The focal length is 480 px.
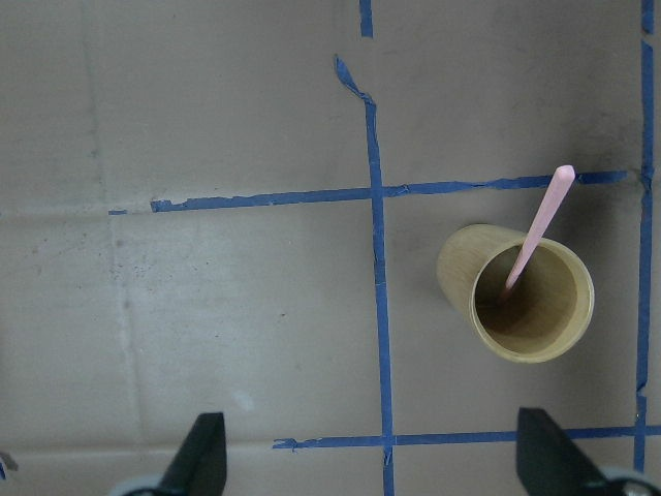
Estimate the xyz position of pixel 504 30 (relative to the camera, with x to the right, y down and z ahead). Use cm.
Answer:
(14.4, -18.4, 40.9)

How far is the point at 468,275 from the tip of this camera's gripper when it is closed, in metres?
0.186

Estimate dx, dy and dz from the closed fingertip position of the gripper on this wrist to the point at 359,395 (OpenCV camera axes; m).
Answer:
(0.012, 0.084, 0.299)

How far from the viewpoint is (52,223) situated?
1.484 ft

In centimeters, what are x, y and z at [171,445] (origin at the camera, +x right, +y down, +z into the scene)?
(-16.4, 20.1, 47.6)

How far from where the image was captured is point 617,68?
40.8cm

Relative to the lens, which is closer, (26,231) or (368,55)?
(368,55)

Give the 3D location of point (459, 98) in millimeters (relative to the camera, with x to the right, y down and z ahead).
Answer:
(107, -128, 418)

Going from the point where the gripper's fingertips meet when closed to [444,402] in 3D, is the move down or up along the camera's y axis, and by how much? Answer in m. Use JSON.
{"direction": "down", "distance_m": 0.090}

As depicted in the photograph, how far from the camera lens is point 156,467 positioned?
480 millimetres

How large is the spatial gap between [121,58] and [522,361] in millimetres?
416

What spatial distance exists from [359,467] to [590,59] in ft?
1.409

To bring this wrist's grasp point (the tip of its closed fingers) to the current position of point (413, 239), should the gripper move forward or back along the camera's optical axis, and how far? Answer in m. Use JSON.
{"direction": "forward", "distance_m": 0.277}

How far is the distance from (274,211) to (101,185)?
16.4cm

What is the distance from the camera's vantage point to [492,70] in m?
0.414

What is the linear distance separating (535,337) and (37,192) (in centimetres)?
45.3

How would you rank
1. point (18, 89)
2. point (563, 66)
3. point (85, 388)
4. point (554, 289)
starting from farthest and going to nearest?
1. point (85, 388)
2. point (18, 89)
3. point (563, 66)
4. point (554, 289)

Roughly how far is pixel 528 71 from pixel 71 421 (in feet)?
1.793

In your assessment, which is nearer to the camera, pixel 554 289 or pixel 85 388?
pixel 554 289

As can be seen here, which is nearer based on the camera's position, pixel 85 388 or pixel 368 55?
pixel 368 55

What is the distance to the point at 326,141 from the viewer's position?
1.407 feet

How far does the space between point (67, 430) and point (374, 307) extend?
335 mm

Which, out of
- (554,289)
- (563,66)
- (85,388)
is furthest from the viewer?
(85,388)

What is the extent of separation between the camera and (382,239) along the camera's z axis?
43.8 centimetres

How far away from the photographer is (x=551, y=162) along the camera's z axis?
42.1 centimetres

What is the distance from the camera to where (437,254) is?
43.7 cm

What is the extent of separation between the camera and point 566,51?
1.340 feet
